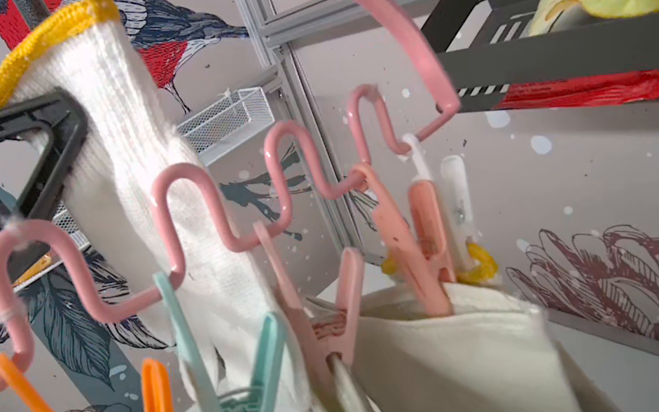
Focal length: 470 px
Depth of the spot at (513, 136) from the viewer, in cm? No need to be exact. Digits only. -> 62
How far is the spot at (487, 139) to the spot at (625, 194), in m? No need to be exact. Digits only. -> 0.16
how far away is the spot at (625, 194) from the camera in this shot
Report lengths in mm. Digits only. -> 559
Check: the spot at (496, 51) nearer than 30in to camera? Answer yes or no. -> yes
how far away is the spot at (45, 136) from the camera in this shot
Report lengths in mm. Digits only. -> 173
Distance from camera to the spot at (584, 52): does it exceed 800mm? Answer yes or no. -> no
